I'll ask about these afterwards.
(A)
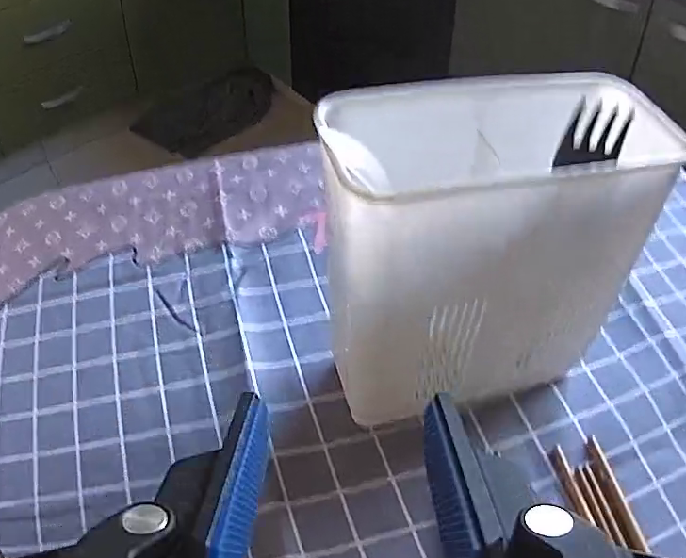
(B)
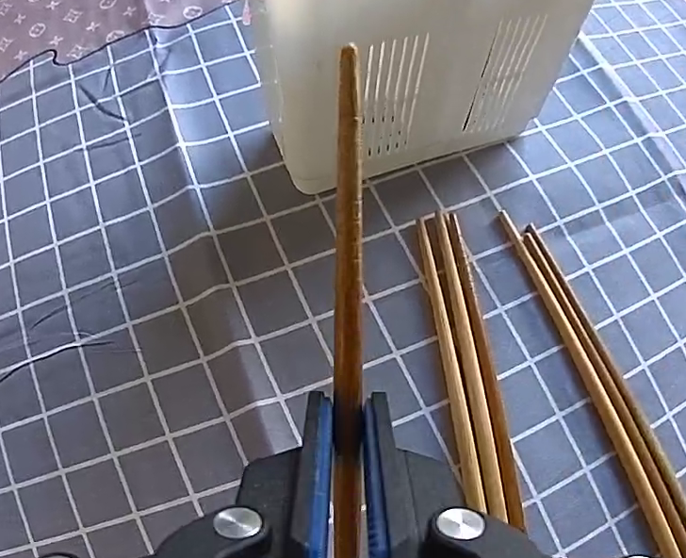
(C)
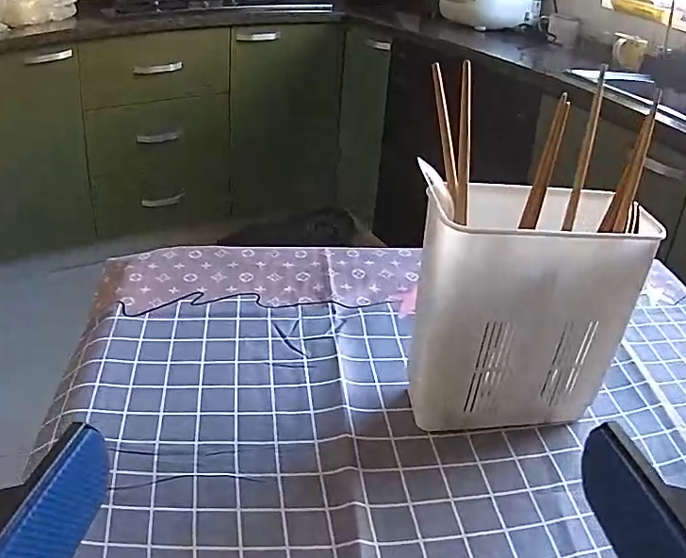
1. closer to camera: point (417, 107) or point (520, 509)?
It looks like point (520, 509) is nearer.
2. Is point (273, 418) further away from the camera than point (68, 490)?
yes
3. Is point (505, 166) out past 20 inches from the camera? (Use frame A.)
no
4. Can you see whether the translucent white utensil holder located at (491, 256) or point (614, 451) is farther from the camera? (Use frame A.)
The farther one is point (614, 451).
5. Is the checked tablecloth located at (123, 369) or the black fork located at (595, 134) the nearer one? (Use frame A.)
Going with the black fork.
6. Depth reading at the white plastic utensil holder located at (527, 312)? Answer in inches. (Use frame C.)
Maybe 13.0 inches.
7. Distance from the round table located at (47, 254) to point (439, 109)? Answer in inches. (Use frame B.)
My estimate is 7.9 inches.
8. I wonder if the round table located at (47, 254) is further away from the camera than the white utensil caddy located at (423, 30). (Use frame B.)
yes
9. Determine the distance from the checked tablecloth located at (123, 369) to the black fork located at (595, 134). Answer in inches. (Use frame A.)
I get 11.0 inches.
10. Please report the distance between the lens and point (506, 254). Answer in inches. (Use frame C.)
Its depth is about 12.1 inches.
